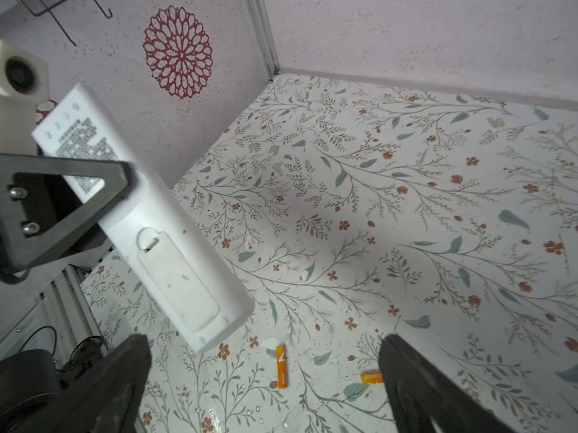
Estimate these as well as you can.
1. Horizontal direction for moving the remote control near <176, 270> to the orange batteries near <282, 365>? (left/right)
right
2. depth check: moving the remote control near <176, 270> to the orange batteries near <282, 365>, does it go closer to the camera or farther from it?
farther
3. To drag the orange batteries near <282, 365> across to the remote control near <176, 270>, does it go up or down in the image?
up
